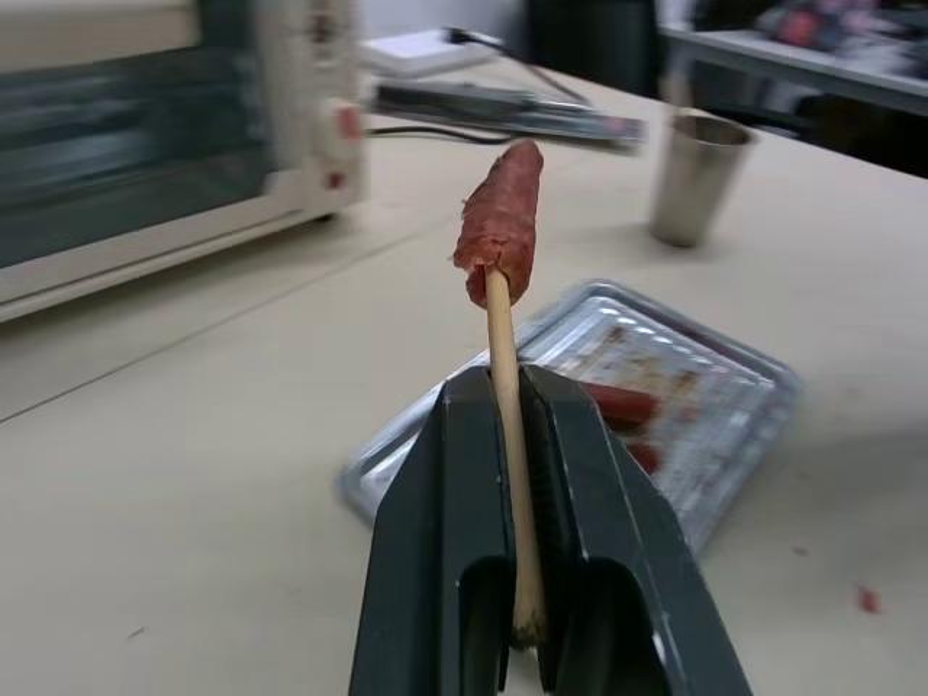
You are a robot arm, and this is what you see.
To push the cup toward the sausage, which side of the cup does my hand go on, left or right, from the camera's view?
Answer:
right
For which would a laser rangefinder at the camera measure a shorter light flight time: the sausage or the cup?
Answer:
the sausage
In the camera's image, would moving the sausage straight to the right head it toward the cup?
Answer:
yes
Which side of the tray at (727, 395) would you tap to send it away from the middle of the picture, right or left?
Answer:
left
